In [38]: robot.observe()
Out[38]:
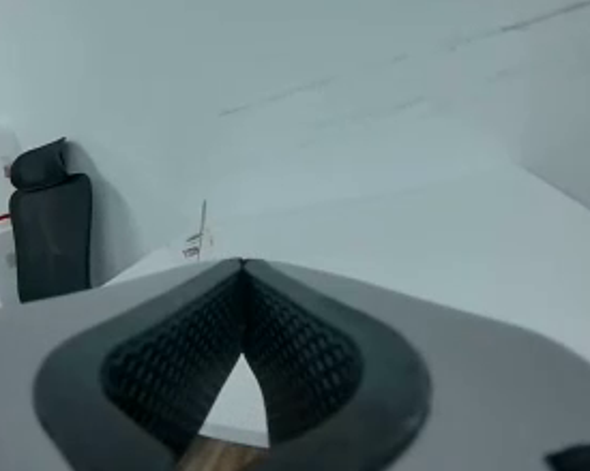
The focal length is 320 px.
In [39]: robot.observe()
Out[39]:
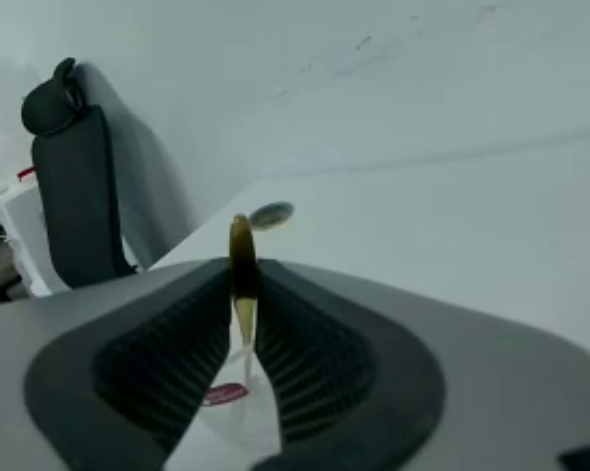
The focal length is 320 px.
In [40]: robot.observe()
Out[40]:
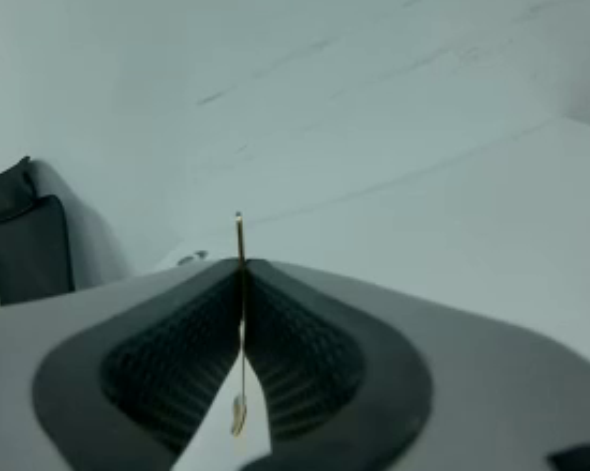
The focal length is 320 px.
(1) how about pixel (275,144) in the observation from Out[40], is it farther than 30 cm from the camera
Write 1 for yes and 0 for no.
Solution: 1
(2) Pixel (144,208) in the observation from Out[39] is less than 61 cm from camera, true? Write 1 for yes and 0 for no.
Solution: 0
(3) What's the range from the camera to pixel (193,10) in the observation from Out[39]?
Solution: The z-distance from the camera to pixel (193,10) in the observation from Out[39] is 42.8 cm.
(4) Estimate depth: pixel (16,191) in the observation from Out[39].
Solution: The camera is separated from pixel (16,191) in the observation from Out[39] by 93.6 cm.
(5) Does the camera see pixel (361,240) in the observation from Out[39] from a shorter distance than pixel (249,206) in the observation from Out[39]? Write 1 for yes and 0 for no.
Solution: 1
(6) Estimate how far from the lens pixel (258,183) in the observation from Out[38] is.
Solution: The depth at pixel (258,183) in the observation from Out[38] is 88.2 cm.
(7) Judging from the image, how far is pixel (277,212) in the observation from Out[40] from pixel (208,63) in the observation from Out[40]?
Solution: A straight line from pixel (277,212) in the observation from Out[40] to pixel (208,63) in the observation from Out[40] would be 37.1 cm long.
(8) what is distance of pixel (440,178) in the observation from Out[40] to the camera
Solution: Along the camera's viewing axis, pixel (440,178) in the observation from Out[40] is 56.5 cm out.
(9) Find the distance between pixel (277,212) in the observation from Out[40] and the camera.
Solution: The range from the camera to pixel (277,212) in the observation from Out[40] is 74.2 cm.
